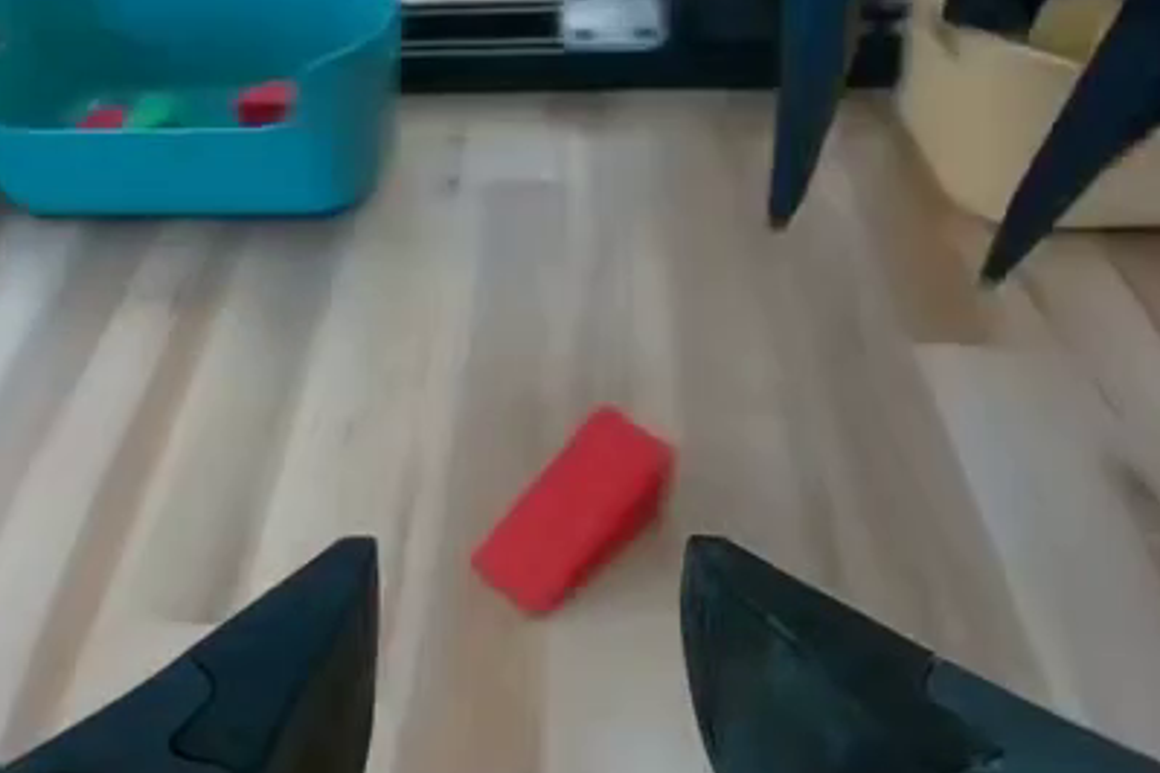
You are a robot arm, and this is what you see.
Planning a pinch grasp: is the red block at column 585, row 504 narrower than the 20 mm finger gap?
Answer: No.
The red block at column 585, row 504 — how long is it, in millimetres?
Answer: Around 65 mm, longest side.
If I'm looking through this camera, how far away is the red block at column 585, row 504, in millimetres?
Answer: It's about 282 mm away.
